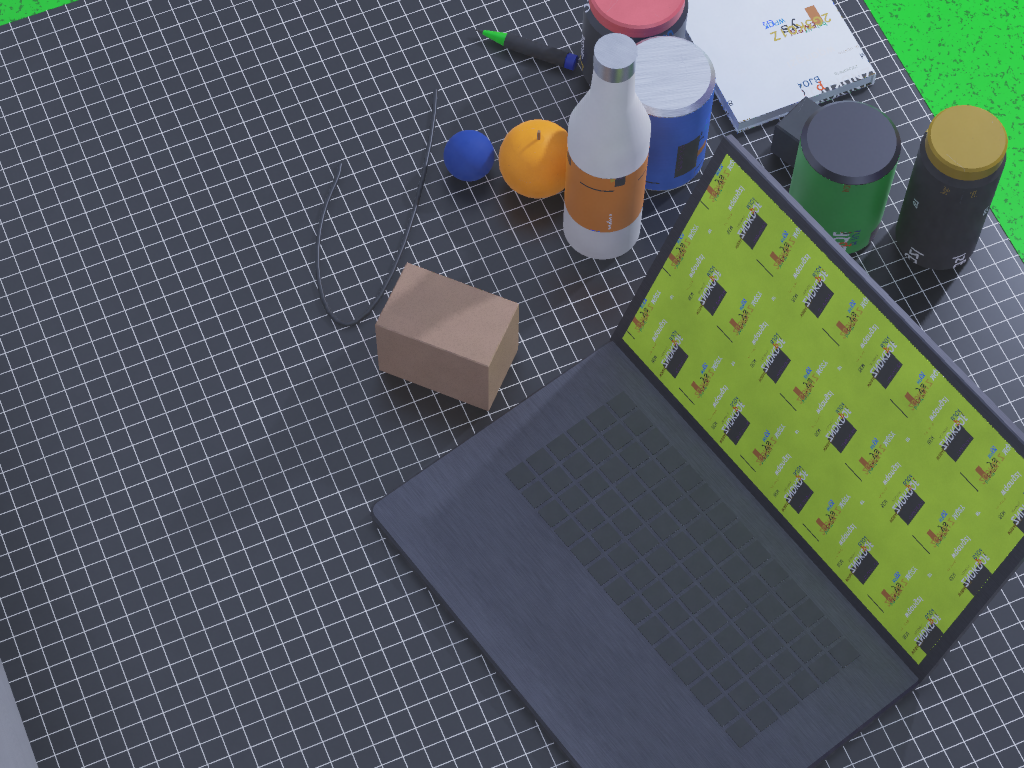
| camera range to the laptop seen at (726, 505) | 1.7 metres |
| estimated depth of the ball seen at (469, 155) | 1.8 metres |
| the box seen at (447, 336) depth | 1.7 metres |
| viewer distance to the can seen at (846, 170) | 1.7 metres |
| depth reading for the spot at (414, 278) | 1.7 metres |
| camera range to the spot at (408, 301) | 1.7 metres |
